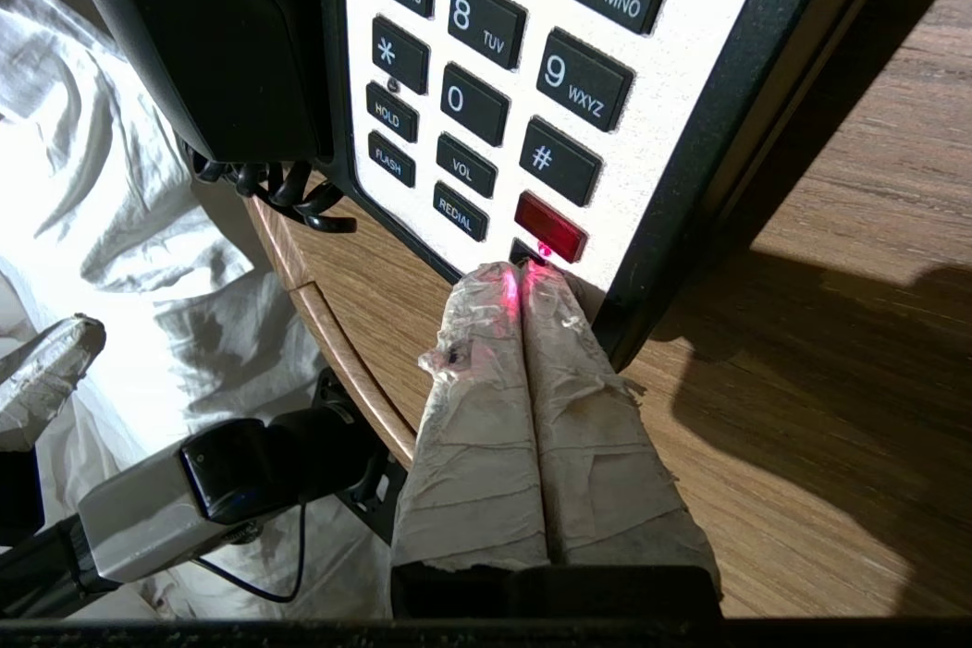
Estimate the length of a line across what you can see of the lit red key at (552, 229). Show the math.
Physical size ~ 1.4 cm
Opposite edges: (518, 204), (581, 251)
Size in pixels = sqrt((581 - 518)**2 + (251 - 204)**2) = 79 px
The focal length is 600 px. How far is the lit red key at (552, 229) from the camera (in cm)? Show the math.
Distance = focal length * physical size / size in pixels = 600 * 1.4 / 79 = 10.6 cm
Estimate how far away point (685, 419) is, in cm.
14.8
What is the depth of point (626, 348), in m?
0.115
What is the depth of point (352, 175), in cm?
14.6
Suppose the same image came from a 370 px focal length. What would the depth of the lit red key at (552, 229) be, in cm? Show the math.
Distance = focal length * physical size / size in pixels = 370 * 1.4 / 79 = 6.6 cm
